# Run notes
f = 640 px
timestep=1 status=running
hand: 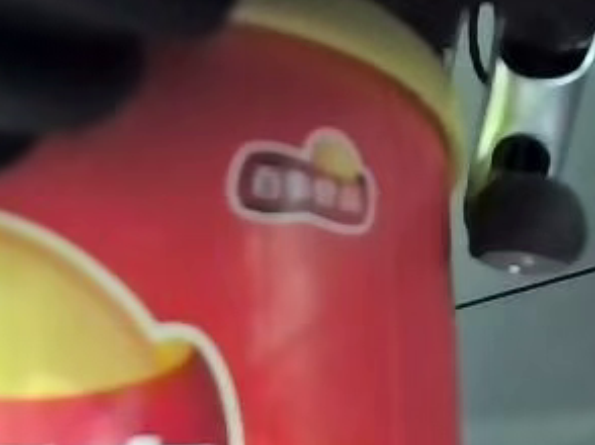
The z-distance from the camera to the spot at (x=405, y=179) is 0.070m.
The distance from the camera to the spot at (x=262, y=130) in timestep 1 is 0.063m.
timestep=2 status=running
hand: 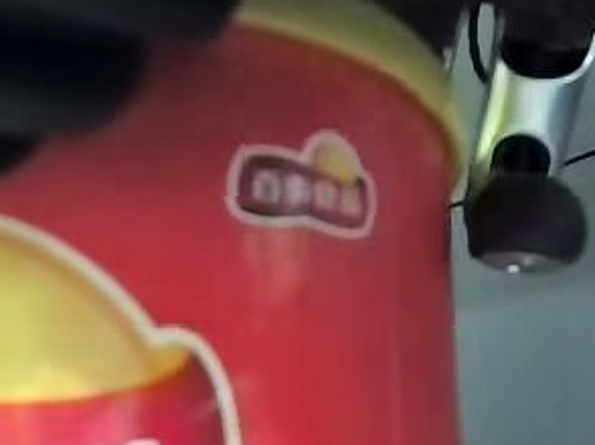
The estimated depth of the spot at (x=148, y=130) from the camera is 0.062m.
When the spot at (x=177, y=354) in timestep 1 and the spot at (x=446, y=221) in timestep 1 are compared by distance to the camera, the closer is the spot at (x=177, y=354) in timestep 1.
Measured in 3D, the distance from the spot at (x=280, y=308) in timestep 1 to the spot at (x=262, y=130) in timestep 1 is 0.017m.
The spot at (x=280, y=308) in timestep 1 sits 0.060m from the camera.
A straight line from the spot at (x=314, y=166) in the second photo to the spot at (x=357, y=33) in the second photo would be 0.015m long.
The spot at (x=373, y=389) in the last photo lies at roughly 0.063m from the camera.
